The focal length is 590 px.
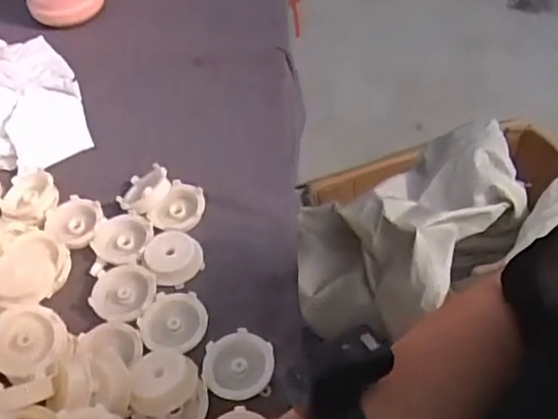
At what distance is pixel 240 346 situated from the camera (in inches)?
18.40

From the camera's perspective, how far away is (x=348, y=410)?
0.328 meters

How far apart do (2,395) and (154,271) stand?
15.4cm

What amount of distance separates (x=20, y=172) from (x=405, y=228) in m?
0.402

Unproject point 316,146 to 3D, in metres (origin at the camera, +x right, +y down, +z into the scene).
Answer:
(0.110, -0.183, 1.730)

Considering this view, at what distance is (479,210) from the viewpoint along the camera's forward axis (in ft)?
2.121

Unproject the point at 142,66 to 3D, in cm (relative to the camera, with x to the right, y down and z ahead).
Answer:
(-16.8, -17.7, 73.1)

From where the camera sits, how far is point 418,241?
1.987 feet

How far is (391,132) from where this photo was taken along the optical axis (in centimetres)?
183.3

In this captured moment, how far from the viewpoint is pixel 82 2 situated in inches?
30.53

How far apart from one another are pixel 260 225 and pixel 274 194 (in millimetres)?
50

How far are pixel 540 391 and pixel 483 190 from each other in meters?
0.343

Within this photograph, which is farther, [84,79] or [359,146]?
[359,146]

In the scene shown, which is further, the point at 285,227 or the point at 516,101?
the point at 516,101

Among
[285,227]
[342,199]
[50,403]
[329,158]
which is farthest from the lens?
[329,158]

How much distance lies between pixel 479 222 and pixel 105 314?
16.31 inches

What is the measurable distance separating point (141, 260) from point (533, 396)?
32.9 cm

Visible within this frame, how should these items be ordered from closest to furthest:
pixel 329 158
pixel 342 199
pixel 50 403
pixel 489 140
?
1. pixel 50 403
2. pixel 489 140
3. pixel 342 199
4. pixel 329 158

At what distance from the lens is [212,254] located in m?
0.543

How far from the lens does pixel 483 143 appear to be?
2.254ft

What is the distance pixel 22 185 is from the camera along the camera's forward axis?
582 mm

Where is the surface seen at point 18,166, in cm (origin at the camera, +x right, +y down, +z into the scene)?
(-26.8, -4.4, 61.0)
